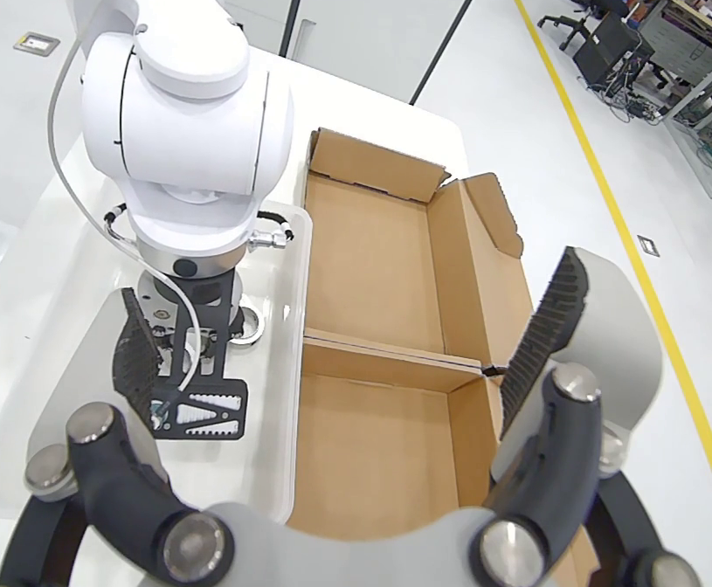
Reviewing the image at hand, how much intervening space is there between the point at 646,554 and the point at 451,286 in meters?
0.508

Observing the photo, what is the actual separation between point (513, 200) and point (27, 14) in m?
2.194

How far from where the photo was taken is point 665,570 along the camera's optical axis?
67 millimetres

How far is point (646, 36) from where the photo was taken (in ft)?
10.618

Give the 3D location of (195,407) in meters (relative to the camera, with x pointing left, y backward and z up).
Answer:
(0.103, -0.268, -0.071)

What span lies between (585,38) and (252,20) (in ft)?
11.937

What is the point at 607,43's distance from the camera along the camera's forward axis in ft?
10.309

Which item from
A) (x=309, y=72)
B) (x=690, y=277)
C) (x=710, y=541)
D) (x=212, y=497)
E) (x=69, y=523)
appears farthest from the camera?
(x=690, y=277)

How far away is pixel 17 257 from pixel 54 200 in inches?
3.13

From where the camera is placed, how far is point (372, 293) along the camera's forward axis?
0.545m

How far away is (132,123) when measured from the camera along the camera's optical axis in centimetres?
19.7

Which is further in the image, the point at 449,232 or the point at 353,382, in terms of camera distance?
the point at 449,232

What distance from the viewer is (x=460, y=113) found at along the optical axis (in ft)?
7.531

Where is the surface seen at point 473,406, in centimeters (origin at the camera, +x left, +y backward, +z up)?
(-12.4, -46.9, -12.4)

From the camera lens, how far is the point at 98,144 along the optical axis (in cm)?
20.3

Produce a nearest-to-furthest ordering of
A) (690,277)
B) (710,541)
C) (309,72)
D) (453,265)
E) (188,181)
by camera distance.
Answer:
1. (188,181)
2. (453,265)
3. (309,72)
4. (710,541)
5. (690,277)

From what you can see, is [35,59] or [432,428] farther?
[35,59]

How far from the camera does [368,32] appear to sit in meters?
0.976

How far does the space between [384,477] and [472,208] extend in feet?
1.327

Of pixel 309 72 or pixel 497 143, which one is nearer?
pixel 309 72

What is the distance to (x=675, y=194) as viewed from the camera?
2.739 m

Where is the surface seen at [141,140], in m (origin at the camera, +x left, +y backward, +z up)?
(0.108, -0.202, 0.076)

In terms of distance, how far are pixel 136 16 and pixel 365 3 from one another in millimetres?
916
